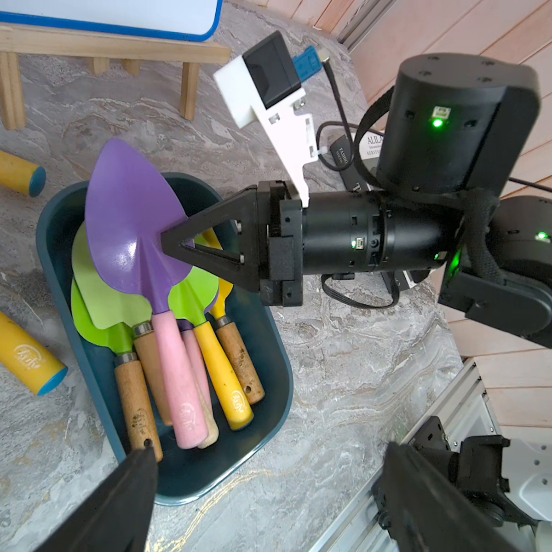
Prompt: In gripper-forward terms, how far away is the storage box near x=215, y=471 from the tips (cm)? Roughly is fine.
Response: 10

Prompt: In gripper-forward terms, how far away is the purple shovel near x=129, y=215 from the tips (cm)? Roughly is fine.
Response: 14

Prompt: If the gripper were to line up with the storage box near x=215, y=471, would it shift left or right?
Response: left

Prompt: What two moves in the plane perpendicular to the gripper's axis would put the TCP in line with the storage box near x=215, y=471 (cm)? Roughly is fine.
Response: 4 to the left, then 15 down

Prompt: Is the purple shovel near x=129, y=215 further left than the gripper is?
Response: yes

